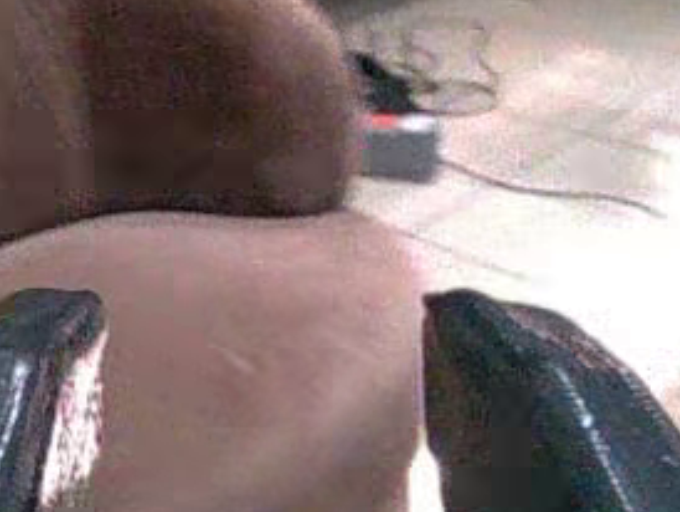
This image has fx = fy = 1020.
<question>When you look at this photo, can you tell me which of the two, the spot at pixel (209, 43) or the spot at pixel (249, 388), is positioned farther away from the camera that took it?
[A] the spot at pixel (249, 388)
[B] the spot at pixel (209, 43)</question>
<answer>B</answer>
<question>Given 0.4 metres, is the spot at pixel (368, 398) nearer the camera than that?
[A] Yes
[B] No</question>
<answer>B</answer>
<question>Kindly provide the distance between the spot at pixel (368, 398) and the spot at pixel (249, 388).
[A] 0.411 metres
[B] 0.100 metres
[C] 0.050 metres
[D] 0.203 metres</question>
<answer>B</answer>
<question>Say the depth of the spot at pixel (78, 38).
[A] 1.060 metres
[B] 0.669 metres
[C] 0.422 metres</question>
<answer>A</answer>
